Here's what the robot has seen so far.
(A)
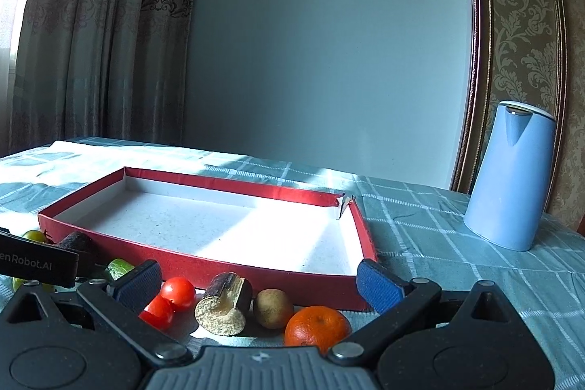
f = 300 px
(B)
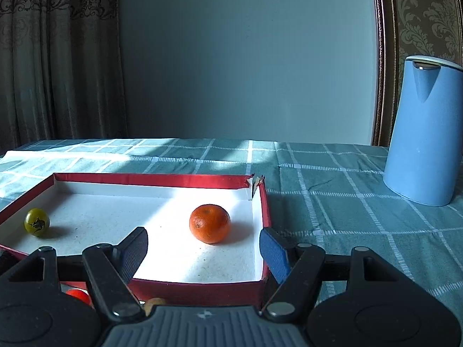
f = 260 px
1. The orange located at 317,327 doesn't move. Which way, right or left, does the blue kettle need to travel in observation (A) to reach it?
left
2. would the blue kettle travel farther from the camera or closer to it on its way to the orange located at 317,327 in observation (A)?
closer
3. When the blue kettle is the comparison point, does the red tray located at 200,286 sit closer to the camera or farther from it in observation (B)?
closer
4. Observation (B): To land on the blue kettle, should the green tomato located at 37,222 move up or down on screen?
up
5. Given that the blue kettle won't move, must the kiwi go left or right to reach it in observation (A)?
right
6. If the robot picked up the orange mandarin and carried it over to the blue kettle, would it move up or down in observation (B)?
up
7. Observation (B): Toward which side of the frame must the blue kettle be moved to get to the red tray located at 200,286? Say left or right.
left
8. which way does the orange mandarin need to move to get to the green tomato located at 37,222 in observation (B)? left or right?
left
